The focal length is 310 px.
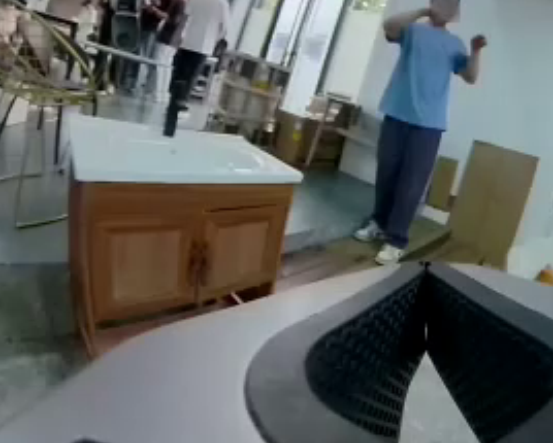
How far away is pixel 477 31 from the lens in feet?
6.304

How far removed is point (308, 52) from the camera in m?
3.936

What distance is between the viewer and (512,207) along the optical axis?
1.997 metres

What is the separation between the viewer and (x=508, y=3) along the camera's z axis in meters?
1.638

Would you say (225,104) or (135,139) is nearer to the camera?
(135,139)

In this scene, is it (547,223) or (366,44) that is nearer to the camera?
(547,223)

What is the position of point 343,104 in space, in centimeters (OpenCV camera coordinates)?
(59.7, -112.0, 288.0)

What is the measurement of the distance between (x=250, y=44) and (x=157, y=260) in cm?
502.7

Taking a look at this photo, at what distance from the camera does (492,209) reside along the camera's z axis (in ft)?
6.995

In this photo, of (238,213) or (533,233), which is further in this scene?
(533,233)

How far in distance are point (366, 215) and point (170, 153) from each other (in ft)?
4.951

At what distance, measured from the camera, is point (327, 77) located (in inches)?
146.21

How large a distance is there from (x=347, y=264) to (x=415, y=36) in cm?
129.3

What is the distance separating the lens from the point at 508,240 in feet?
6.750

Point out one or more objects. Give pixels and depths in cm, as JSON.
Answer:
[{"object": "cabinet", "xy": [176, 248], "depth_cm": 86.4}]

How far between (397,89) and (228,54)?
208.3 cm

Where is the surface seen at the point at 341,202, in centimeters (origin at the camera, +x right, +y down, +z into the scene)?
(44.6, -12.1, 224.8)

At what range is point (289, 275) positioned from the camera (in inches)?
59.68
